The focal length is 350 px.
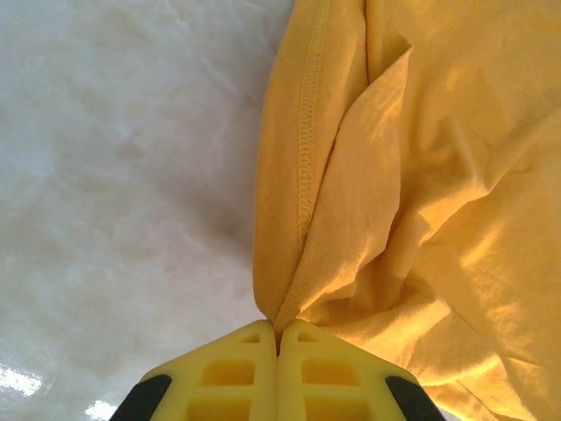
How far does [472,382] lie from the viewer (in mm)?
240

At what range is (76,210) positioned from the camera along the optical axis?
0.583 feet

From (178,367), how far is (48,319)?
13.9cm

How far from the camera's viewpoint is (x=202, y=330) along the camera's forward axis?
19.4cm

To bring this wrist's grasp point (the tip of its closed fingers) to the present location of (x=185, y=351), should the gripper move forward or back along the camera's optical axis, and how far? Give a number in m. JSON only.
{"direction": "forward", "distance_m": 0.096}

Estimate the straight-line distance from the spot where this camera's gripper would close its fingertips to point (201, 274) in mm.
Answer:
112

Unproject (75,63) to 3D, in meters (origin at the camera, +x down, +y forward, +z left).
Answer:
(-0.081, 0.184, 0.107)

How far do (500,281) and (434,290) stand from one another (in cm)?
9.5

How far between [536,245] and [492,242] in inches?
1.99

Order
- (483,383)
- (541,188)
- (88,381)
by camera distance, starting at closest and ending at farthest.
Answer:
(88,381) → (483,383) → (541,188)

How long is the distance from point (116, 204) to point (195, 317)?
0.075m

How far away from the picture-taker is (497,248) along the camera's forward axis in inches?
10.73

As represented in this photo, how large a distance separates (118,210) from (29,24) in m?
0.107

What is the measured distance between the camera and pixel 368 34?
0.223m

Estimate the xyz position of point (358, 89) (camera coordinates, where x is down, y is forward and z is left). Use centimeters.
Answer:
(-7.6, 21.0, -5.1)

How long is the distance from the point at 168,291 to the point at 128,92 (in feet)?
0.372

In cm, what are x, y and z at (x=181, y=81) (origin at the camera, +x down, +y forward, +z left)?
(-7.8, 20.4, 5.5)

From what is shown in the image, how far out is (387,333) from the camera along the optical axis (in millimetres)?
183

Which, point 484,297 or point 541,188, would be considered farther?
point 541,188

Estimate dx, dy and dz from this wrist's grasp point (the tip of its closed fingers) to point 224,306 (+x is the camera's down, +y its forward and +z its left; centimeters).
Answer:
(2.0, 10.6, 3.0)

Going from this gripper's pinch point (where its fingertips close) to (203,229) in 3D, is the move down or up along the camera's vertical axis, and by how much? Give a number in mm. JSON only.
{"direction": "up", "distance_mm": 25}

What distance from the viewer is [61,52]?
18.2 centimetres

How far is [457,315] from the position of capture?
9.25 inches

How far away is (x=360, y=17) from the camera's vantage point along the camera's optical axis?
0.223 meters

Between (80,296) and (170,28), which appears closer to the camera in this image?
(80,296)

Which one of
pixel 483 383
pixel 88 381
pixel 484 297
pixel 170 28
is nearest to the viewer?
pixel 88 381
